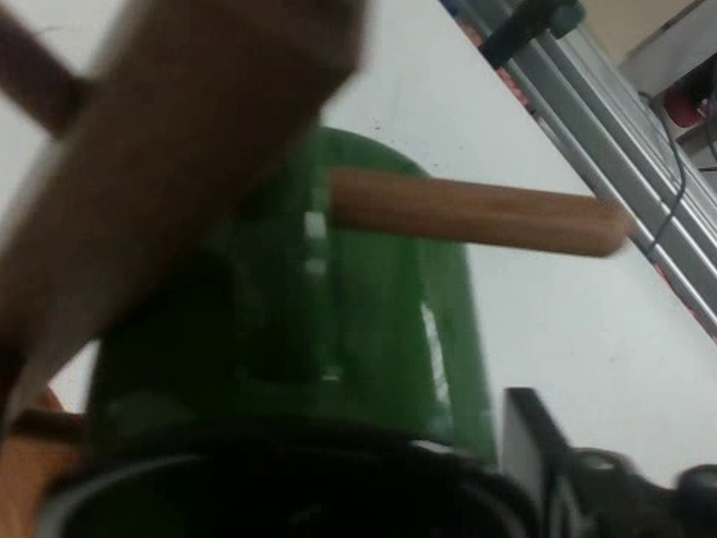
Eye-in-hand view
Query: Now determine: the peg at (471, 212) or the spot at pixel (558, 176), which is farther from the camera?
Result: the spot at pixel (558, 176)
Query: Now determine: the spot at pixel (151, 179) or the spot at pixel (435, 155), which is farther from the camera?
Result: the spot at pixel (435, 155)
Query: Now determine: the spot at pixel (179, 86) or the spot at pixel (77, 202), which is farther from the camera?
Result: the spot at pixel (77, 202)
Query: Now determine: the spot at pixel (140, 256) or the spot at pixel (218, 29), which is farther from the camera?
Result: the spot at pixel (140, 256)
